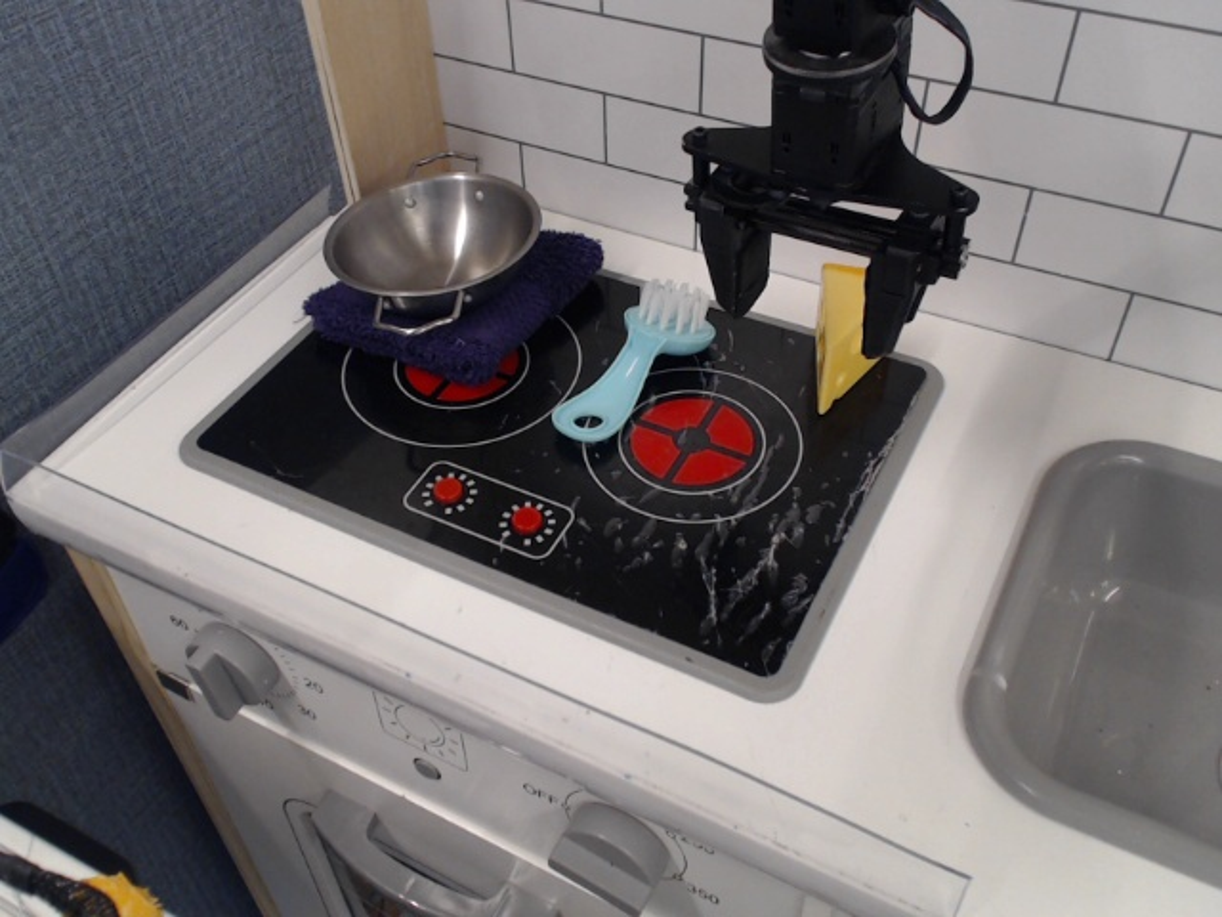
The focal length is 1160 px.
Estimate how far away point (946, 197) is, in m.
0.366
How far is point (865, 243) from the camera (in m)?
0.389
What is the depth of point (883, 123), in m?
0.376
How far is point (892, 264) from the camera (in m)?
0.376
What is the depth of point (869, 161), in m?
0.378
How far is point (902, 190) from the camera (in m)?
0.370
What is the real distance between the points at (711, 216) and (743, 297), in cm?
3.9
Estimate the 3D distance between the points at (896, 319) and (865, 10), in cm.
10.5
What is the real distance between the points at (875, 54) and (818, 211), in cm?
6.6
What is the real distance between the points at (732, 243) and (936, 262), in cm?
7.1
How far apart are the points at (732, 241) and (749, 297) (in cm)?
3.5
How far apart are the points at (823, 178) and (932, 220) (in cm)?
3.8
